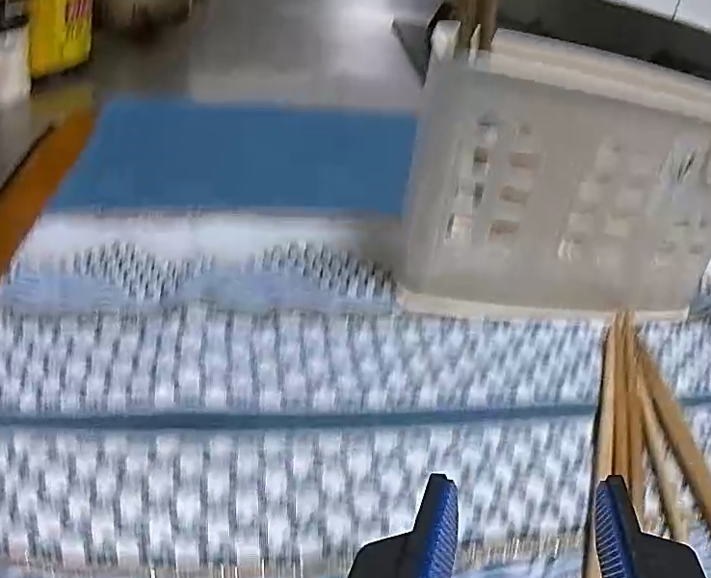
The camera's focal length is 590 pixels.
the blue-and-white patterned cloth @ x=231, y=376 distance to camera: 10.9 in
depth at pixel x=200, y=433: 10.0 in
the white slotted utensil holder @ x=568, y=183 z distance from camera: 11.0 in
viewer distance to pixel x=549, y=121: 10.2 in
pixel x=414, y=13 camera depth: 40.2 in
